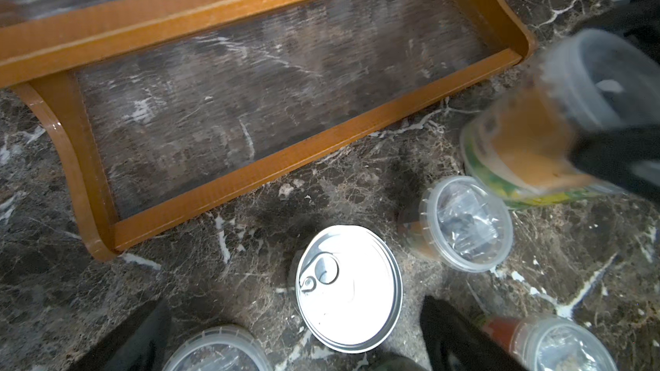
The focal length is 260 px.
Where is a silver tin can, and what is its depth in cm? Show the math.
Pixel: (345, 281)
Endpoints: (301, 314), (396, 263)
Apparent size = sqrt((396 - 301)**2 + (314 - 263)**2) = 108 px
Physical size ~ 7.5 cm
Depth = focal length * physical size / apparent size = 260 * 7.5 / 108 = 18.1 cm
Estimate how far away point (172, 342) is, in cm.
20.4
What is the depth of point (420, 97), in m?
0.28
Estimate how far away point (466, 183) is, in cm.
21.1
